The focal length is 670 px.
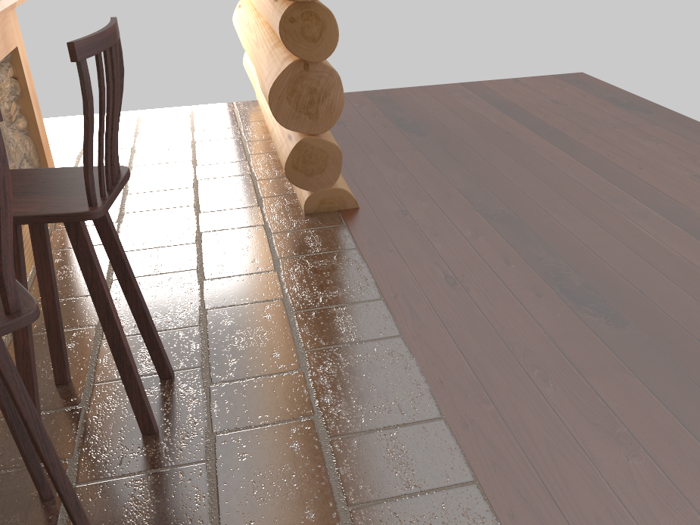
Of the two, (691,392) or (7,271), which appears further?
(691,392)

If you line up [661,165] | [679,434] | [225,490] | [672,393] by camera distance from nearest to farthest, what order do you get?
[225,490] → [679,434] → [672,393] → [661,165]

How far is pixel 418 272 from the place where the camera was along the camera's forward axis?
326 centimetres

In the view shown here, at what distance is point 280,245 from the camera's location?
11.7 ft

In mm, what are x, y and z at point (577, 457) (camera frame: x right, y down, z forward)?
(738, 631, 2174)

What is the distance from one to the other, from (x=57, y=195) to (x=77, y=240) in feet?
0.48

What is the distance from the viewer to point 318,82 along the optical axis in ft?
11.7

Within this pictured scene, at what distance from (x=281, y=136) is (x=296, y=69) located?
0.59 m

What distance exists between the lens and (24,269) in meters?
2.07

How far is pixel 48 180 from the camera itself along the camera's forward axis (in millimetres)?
2126

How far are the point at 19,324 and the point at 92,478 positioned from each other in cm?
93

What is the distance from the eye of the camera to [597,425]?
230cm

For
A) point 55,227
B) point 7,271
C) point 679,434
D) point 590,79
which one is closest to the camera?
point 7,271

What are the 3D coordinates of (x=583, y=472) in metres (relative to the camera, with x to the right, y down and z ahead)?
(0.74, 0.66, 2.12)

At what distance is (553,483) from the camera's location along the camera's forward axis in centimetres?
208

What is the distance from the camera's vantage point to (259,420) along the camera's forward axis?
238 cm

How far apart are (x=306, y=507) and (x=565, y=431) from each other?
0.91m

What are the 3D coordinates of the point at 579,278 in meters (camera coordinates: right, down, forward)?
(1.08, 0.08, 3.16)

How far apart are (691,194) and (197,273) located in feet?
9.52

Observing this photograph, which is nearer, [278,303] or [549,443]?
[549,443]

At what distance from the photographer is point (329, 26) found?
134 inches

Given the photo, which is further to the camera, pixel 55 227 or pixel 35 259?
pixel 55 227

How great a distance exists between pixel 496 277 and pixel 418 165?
155 cm
